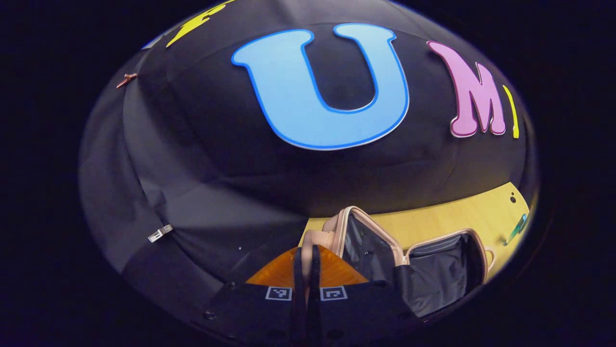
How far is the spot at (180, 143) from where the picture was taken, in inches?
13.2 inches.
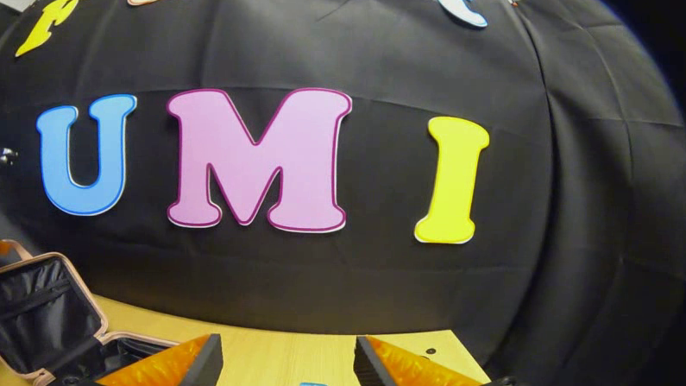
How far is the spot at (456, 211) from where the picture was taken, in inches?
22.6 inches.
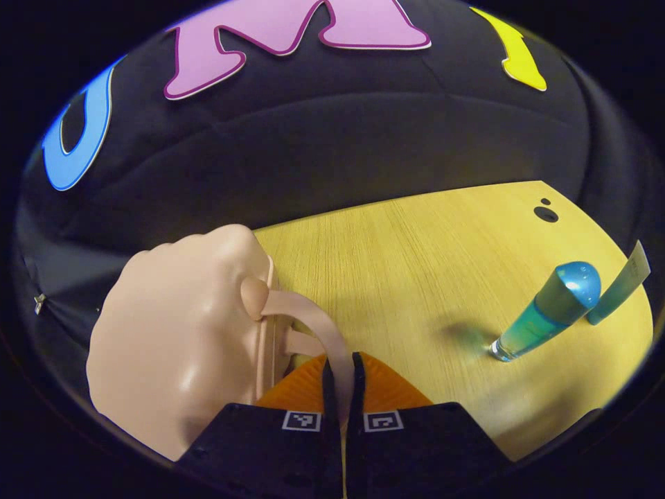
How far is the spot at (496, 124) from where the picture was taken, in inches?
10.0 inches.
